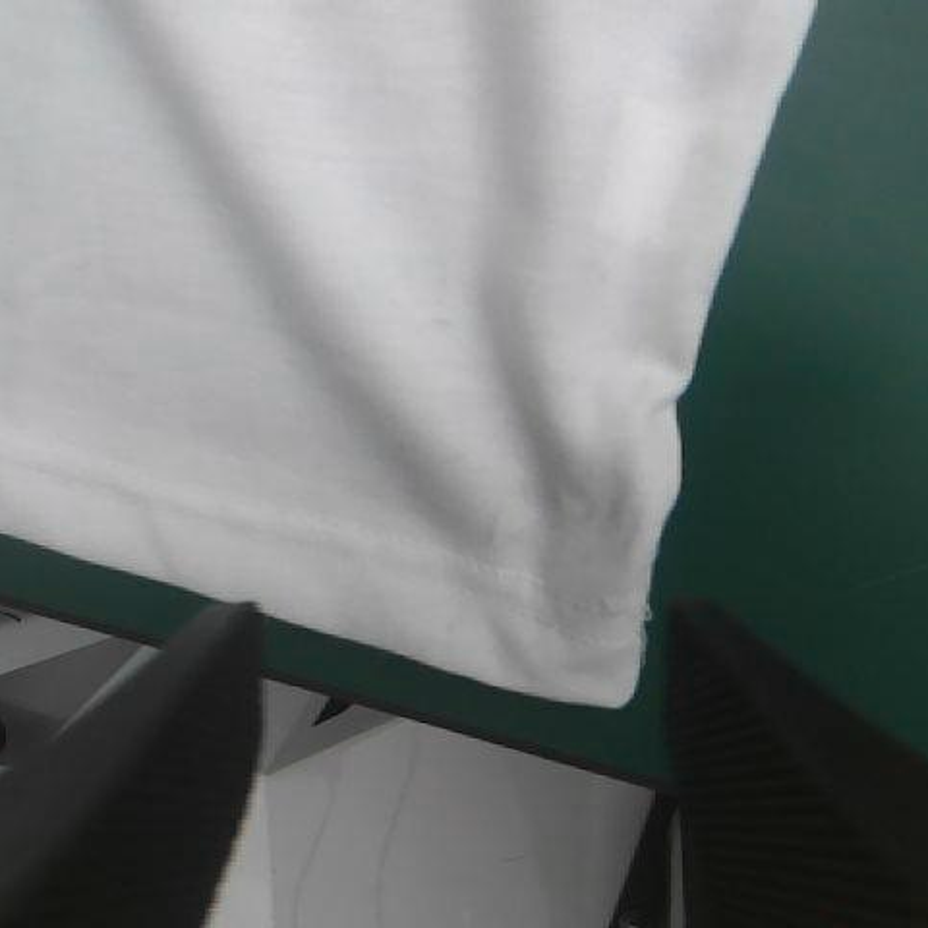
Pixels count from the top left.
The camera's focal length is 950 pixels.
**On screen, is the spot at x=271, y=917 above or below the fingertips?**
below

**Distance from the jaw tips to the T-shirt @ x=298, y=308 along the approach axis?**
~5.5 cm

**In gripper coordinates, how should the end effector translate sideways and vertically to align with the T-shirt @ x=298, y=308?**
left by 2.6 cm / up by 3.4 cm

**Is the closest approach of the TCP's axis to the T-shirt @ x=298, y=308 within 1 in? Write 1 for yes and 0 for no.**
0

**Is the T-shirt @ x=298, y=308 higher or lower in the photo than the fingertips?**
higher

